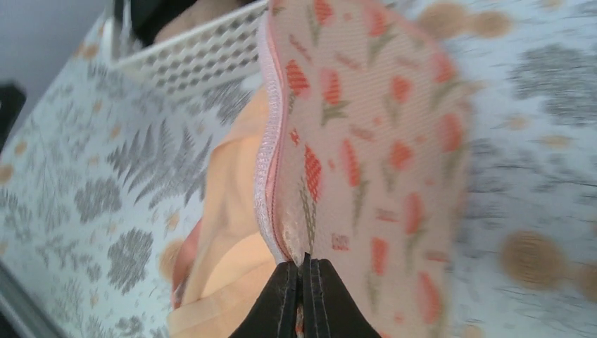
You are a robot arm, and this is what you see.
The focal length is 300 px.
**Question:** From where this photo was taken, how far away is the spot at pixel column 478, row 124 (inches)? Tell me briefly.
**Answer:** Roughly 9.7 in.

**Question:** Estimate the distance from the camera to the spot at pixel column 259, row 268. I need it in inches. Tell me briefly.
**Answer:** Close to 8.8 in.

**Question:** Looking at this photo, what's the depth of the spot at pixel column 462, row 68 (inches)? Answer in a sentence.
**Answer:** The spot at pixel column 462, row 68 sits about 10.4 in away.

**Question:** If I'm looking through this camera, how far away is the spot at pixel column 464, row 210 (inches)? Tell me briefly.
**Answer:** About 9.1 in.

